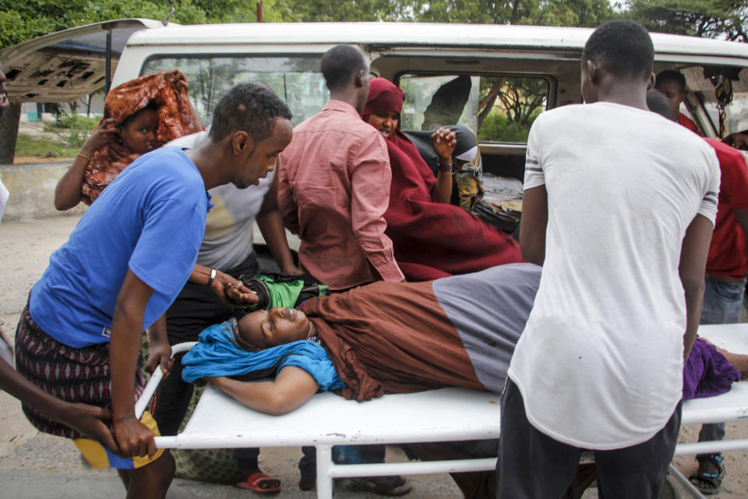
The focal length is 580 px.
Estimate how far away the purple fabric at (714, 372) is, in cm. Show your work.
Edge pixels: (683, 372), (745, 373)
Physical size ≈ 20.7 cm
Size in the image = √((745 − 683)² + (373 − 372)²) = 62 px
Depth = focal length × physical size ÷ size in the image = 580 × 20.7 ÷ 62 = 193.6 cm
